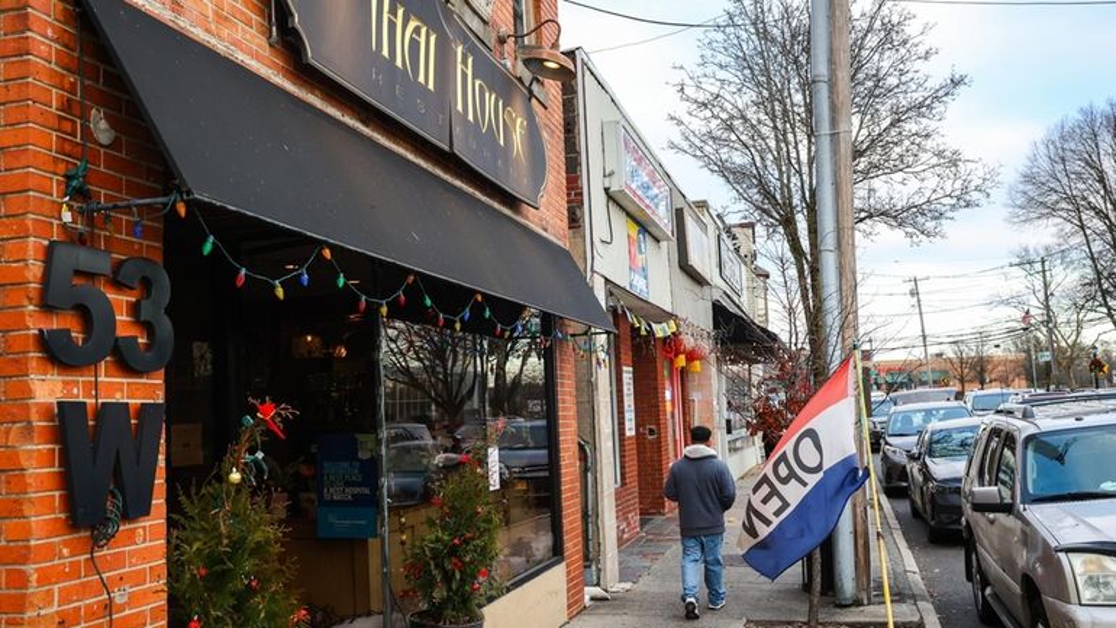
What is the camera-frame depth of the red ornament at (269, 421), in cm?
382.5
